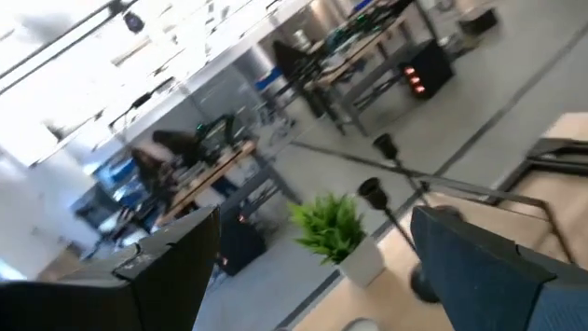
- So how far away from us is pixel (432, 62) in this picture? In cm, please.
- Maybe 324.3 cm.
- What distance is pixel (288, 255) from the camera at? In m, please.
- Somewhere near 2.629 m.
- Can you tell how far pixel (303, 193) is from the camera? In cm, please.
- I'd say 348.9 cm.
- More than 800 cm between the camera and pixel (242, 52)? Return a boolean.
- false
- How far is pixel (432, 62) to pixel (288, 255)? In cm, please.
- roughly 253.9 cm
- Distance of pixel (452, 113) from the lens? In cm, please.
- Estimated at 274.2 cm.
